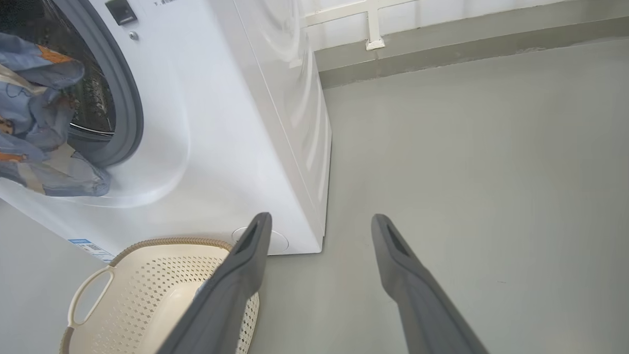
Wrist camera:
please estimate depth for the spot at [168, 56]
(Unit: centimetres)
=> 25.5 cm
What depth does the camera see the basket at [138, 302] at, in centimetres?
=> 49.5 cm
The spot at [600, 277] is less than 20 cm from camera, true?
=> no
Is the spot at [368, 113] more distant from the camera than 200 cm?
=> no
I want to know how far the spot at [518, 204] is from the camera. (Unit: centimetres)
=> 47.9 cm
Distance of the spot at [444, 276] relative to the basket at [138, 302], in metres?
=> 0.577 m
